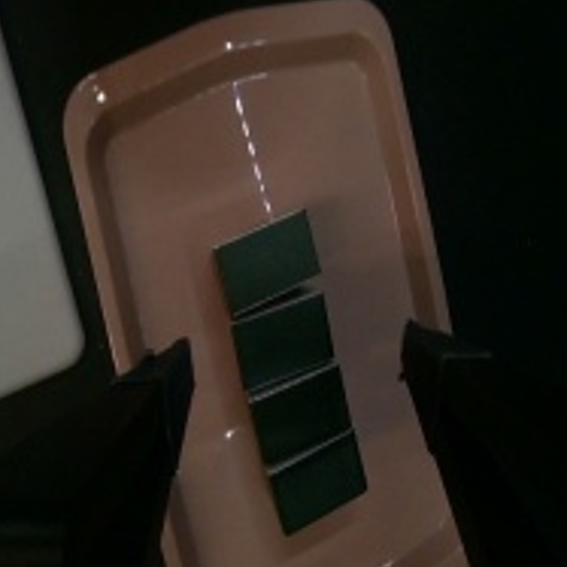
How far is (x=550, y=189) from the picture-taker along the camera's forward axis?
10.24 inches

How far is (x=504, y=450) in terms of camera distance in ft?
0.309

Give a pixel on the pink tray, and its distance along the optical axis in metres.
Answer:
[219,125], 0.218 metres

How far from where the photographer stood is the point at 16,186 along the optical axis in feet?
0.649

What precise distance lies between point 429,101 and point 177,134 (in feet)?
0.417

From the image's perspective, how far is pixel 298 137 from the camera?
0.227 m

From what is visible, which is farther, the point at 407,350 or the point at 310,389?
the point at 310,389

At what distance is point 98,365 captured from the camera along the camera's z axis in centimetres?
20.5

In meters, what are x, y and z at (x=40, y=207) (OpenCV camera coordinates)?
(-0.103, -0.024, 0.200)

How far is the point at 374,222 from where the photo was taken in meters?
0.235

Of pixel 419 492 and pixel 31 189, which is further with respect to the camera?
pixel 419 492

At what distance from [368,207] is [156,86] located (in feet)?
0.352

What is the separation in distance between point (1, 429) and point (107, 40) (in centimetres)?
13.3

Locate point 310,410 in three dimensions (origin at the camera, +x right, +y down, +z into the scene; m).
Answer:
(0.012, 0.040, 0.200)

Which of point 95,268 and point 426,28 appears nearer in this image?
point 95,268

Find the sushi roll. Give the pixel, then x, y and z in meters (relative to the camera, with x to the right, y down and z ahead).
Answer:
(289, 374), at (0.003, 0.029, 0.199)

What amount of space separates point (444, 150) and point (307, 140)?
0.073 meters

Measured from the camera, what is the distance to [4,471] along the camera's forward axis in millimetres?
79

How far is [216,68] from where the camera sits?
0.214 metres
